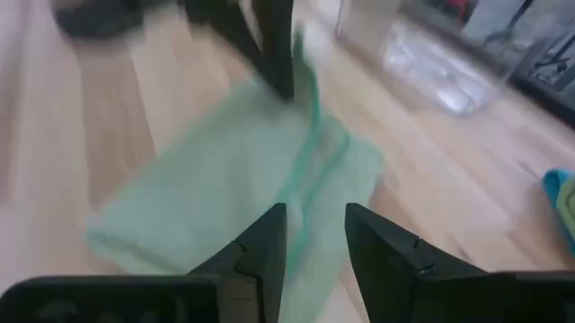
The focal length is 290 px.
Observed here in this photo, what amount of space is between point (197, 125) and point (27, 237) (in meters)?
0.14

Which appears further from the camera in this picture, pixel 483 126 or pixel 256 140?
pixel 483 126

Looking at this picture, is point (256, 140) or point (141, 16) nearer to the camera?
point (141, 16)

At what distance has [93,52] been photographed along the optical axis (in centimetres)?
30.1

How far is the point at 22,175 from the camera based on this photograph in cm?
19.7

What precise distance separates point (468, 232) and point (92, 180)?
29.2 cm

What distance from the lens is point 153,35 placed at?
1.124ft

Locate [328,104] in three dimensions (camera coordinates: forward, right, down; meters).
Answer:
(0.318, 0.044, -0.064)

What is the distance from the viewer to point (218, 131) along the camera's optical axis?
260 millimetres

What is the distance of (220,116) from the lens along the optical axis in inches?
10.73

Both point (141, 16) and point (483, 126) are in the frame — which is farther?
point (483, 126)

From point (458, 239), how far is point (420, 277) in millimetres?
209

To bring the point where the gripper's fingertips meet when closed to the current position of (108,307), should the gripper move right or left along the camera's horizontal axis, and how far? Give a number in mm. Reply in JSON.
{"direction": "left", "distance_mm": 33}

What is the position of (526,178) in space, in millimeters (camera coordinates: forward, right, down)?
(300, 247, 16)

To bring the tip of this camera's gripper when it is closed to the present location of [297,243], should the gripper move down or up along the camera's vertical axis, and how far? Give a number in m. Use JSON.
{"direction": "down", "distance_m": 0.038}

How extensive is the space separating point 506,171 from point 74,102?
0.42 metres

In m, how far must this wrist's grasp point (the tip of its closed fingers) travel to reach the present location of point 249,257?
0.05

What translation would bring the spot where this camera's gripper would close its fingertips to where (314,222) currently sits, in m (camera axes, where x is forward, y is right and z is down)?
(0.107, 0.009, 0.026)

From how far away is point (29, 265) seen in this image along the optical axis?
0.534ft

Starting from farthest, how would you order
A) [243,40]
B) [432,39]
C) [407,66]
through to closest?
[432,39] > [407,66] > [243,40]

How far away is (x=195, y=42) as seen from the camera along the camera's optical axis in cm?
35.0

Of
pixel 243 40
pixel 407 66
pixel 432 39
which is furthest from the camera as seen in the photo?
pixel 432 39

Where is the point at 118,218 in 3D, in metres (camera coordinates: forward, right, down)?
(0.190, -0.112, 0.037)

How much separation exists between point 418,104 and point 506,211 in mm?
152

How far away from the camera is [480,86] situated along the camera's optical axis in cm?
41.6

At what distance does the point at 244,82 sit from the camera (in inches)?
12.35

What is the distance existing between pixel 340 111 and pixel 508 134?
0.21 metres
